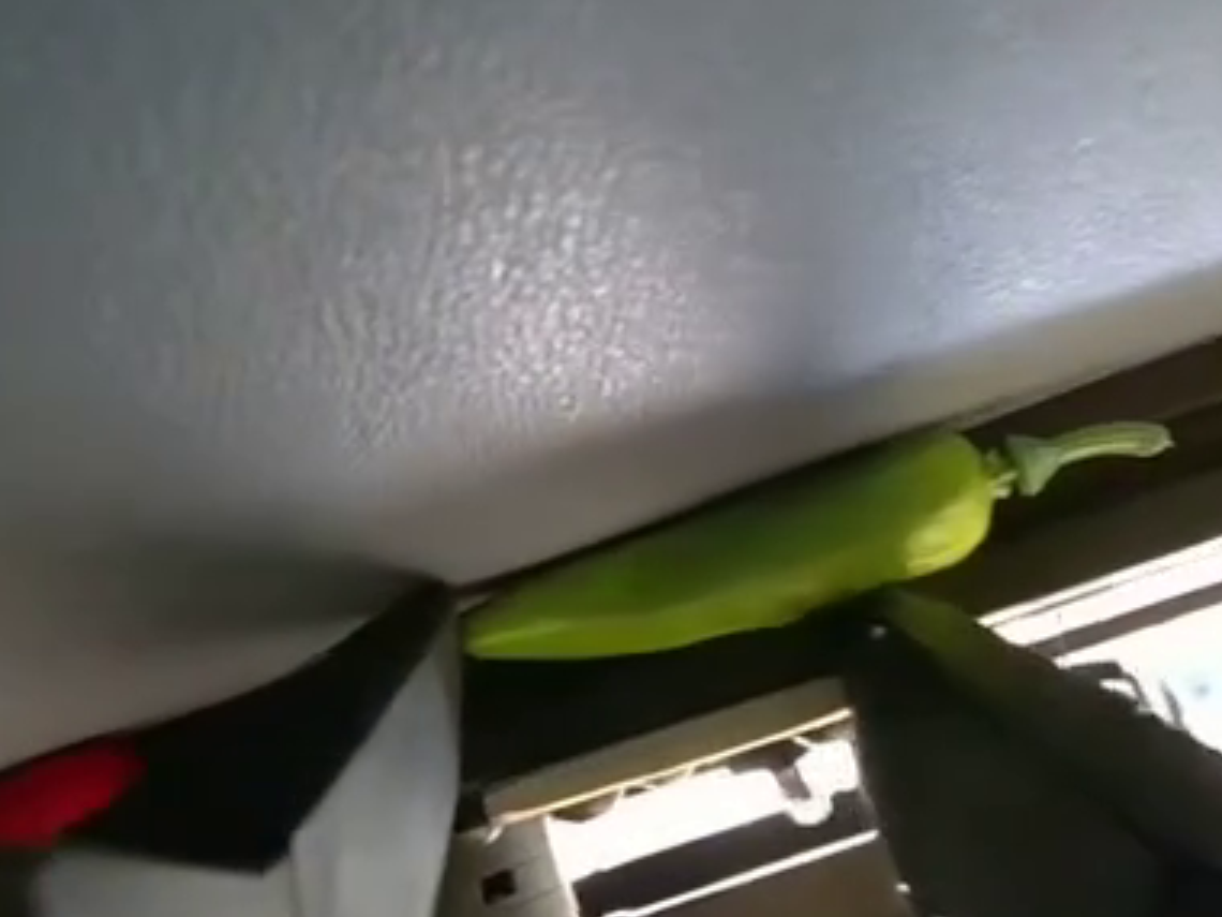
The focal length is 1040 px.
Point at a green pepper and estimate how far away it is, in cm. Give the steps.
Location: (757, 555)
Opposite edges: (794, 474), (837, 598)
Size in the image = sqrt((837 - 794)**2 + (598 - 474)**2) = 131 px
Physical size ~ 1.4 cm
Distance from the camera = focal length * physical size / size in the image = 1040 * 1.4 / 131 = 11.1 cm
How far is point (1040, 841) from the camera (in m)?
0.069
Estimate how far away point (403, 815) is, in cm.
7.7
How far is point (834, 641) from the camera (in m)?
0.110
